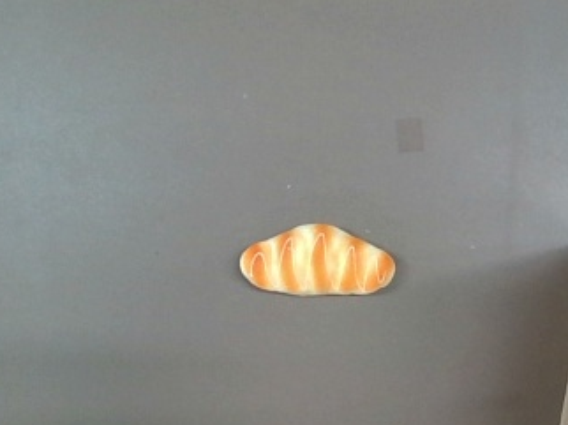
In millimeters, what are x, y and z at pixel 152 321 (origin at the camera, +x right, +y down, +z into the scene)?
(-119, 102, 645)

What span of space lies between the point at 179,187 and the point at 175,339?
0.139m

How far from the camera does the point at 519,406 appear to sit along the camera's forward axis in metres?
0.598

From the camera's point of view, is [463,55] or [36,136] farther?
[36,136]

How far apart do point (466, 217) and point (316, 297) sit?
155mm

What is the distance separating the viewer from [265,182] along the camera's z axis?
0.635m

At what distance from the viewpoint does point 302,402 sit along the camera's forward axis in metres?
0.624

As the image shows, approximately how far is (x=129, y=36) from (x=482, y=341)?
0.421 meters

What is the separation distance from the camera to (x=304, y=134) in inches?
24.88

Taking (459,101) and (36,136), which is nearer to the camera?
(459,101)

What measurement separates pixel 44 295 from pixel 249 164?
224 millimetres

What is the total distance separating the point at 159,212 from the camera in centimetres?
64.7

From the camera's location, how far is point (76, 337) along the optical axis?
2.143ft

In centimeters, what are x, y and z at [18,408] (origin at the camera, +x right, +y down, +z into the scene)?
(-24.6, 18.4, 65.8)

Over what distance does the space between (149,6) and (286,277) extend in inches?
10.75

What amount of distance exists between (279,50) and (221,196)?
0.141 meters

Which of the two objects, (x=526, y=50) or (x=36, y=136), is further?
(x=36, y=136)

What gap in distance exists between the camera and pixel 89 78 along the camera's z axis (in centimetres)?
65.9

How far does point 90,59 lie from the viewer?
2.162 feet

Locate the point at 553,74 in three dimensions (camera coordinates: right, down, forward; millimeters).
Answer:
(242, -124, 605)

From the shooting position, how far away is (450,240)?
0.612m
